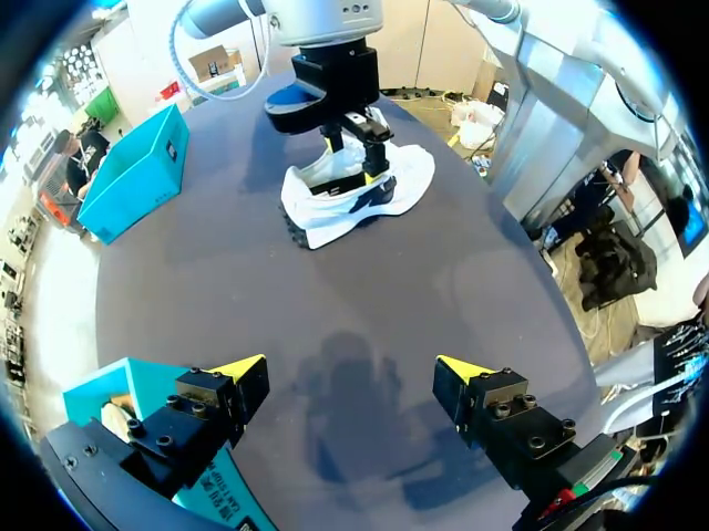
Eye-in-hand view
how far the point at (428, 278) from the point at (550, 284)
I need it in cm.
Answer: Approx. 27.1 centimetres
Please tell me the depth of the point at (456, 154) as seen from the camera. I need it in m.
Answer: Approx. 0.470 metres
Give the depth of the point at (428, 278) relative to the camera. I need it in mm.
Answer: Approx. 340 millimetres
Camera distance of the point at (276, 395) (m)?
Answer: Approx. 0.268 metres
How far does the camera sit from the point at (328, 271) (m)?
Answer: Approx. 0.343 metres
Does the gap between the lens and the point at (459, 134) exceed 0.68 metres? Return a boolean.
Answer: True
